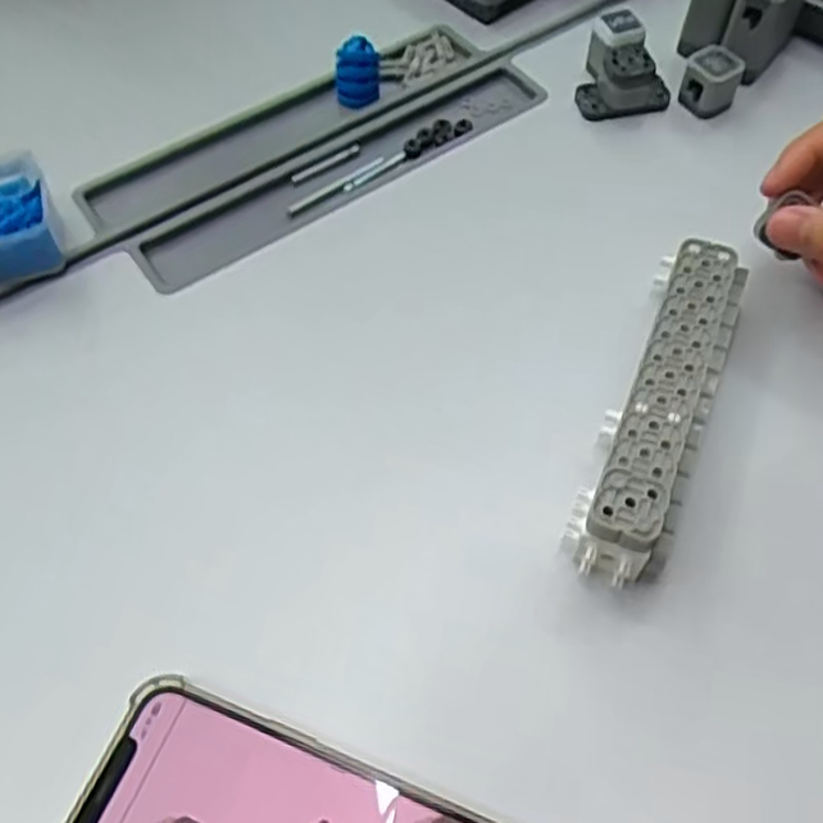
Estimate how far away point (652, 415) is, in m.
0.321
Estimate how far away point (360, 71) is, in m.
0.455
